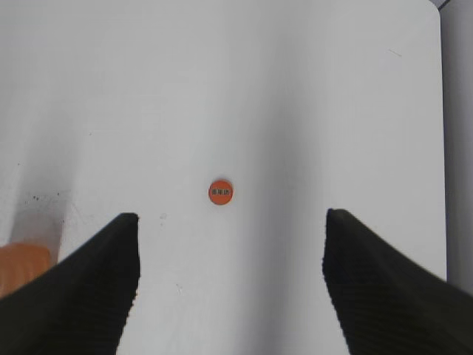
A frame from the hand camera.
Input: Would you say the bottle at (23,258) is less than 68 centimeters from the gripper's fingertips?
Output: yes
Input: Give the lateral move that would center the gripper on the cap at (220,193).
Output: Approximately 1.2 centimeters left.
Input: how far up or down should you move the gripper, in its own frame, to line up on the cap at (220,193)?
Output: For the arm to point straight at the cap at (220,193), its up/down shift in the gripper's frame is 13.8 centimeters down.
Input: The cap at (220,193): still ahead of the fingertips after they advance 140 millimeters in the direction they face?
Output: yes
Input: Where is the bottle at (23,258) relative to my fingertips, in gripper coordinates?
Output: Go 21.2 centimeters left, 16.9 centimeters down and 20.6 centimeters forward.
